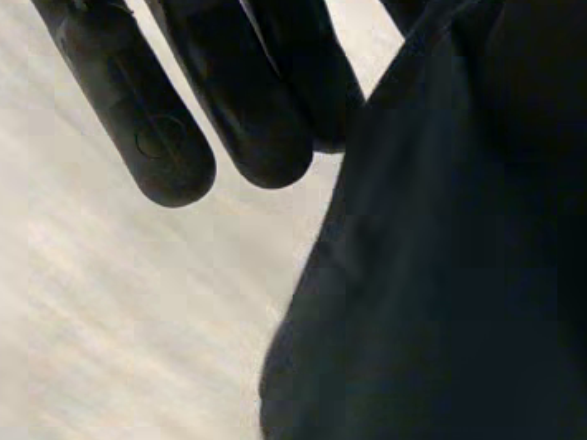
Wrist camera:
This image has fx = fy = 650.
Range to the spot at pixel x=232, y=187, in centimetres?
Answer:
53 cm
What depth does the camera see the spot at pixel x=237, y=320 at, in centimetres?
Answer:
51 cm
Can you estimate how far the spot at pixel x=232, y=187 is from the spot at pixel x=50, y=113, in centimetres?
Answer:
14 cm
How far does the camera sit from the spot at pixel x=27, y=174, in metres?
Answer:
0.47 m
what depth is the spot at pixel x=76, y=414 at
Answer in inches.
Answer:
18 in
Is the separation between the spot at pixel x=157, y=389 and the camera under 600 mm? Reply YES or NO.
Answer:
YES
